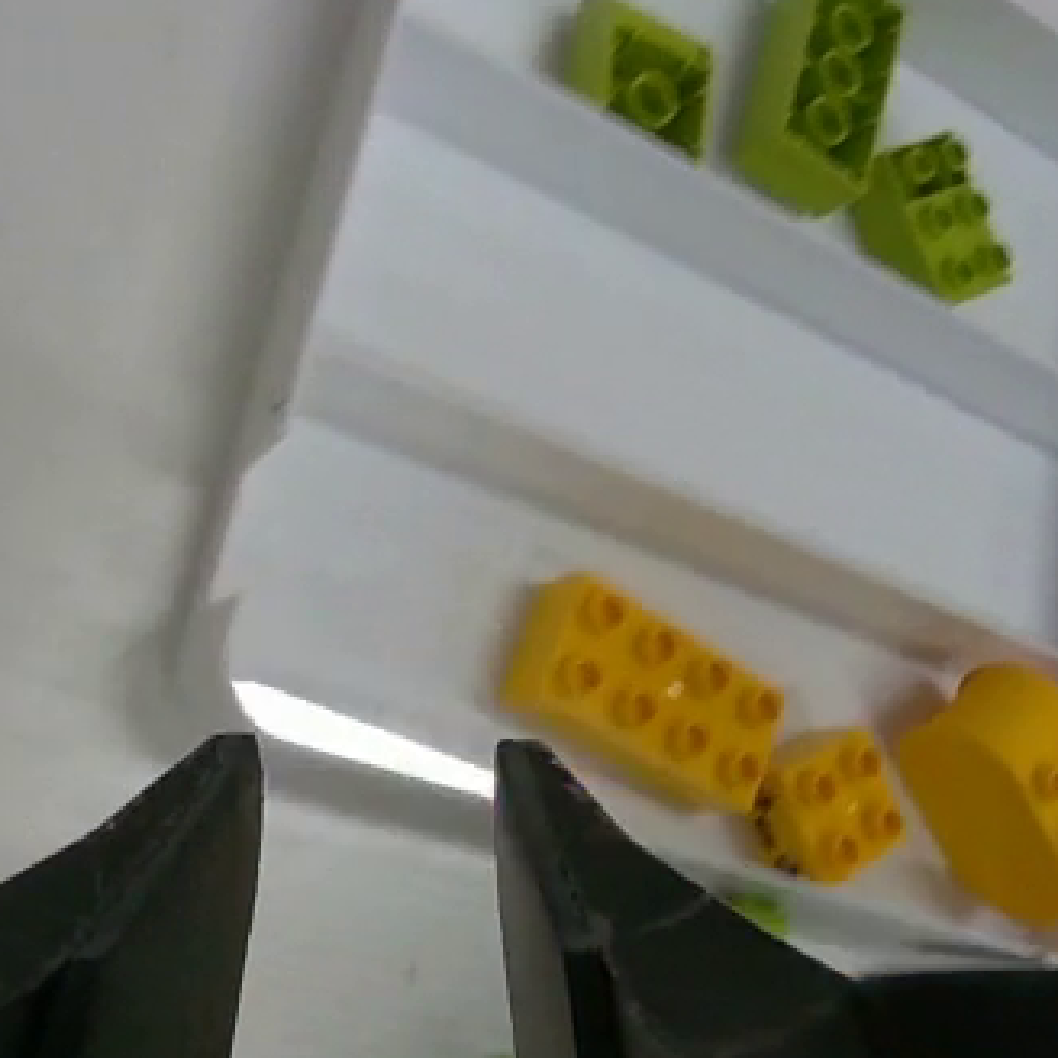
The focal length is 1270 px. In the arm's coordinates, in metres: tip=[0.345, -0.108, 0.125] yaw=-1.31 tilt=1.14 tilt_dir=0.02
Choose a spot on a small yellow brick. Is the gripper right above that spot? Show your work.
Small yellow brick: at (604, 672)
Spot straight below the gripper: (147, 809)
Gap right in the image ≈ 0.096 m
Gap up in the image ≈ 0.030 m
Image right, in the arm's axes = (cos(yaw), sin(yaw)) = (cos(-1.31), sin(-1.31)) = (0.258, -0.966)
Image up, in the arm's axes = (-sin(yaw), cos(yaw)) = (0.966, 0.258)
Move = gap right · image right + gap up · image up = 0.096 · (0.258, -0.966) + 0.030 · (0.966, 0.258) = (0.054, -0.085) m
New position = tip + move = (0.345, -0.108) + (0.054, -0.085) = (0.399, -0.193) m
Distance to move = √(0.054² + (-0.085)²) = 0.101 m
Lined up (within 0.02 m)? 0.101 ≥ 0.02, so no
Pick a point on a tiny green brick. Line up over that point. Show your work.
Tiny green brick: at (920, 220)
Spot straight below the gripper: (147, 809)
Gap right in the image ≈ 0.203 m
Gap up in the image ≈ 0.163 m
Image right, in the arm's axes = (cos(yaw), sin(yaw)) = (cos(-1.31), sin(-1.31)) = (0.258, -0.966)
Image up, in the arm's axes = (-sin(yaw), cos(yaw)) = (0.966, 0.258)
Move = gap right · image right + gap up · image up = 0.203 · (0.258, -0.966) + 0.163 · (0.966, 0.258) = (0.210, -0.154) m
New position = tip + move = (0.345, -0.108) + (0.210, -0.154) = (0.555, -0.262) m
Distance to move = √(0.210² + (-0.154)²) = 0.260 m
Lined up to begin with (within 0.02 m)? 0.260 ≥ 0.02, so no
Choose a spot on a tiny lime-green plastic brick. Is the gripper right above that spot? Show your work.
Tiny lime-green plastic brick: at (633, 62)
Spot straight below the gripper: (147, 809)
Gap right in the image ≈ 0.109 m
Gap up in the image ≈ 0.185 m
Image right, in the arm's axes = (cos(yaw), sin(yaw)) = (cos(-1.31), sin(-1.31)) = (0.258, -0.966)
Image up, in the arm's axes = (-sin(yaw), cos(yaw)) = (0.966, 0.258)
Move = gap right · image right + gap up · image up = 0.109 · (0.258, -0.966) + 0.185 · (0.966, 0.258) = (0.207, -0.058) m
New position = tip + move = (0.345, -0.108) + (0.207, -0.058) = (0.552, -0.166) m
Distance to move = √(0.207² + (-0.058)²) = 0.215 m
Lined up (within 0.02 m)? 0.215 ≥ 0.02, so no
